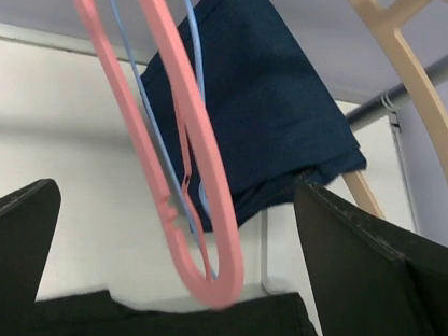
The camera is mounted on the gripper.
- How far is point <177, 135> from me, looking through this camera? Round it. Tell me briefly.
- The depth of point <177, 135> is 48 centimeters.
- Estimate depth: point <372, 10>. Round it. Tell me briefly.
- Looking through the camera, point <372, 10> is about 31 centimeters away.
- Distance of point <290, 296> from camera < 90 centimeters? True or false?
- true
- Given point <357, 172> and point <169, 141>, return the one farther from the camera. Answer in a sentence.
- Of the pair point <357, 172> and point <169, 141>, the one farther out is point <169, 141>.
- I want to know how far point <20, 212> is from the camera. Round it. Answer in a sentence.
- From where the picture was taken, point <20, 212> is about 11 centimeters away.
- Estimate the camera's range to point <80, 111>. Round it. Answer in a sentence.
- As far as I can tell, point <80, 111> is 56 centimeters from the camera.
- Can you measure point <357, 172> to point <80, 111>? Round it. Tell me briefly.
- The distance separating point <357, 172> and point <80, 111> is roughly 37 centimeters.
